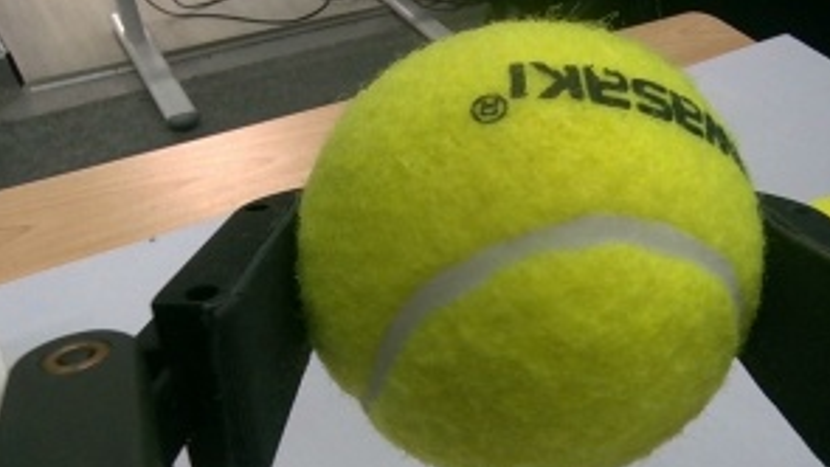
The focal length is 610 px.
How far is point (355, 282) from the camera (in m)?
0.081
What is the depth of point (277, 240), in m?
0.090
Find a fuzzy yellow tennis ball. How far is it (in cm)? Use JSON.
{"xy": [533, 226], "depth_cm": 7.1}
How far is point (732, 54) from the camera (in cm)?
56.2
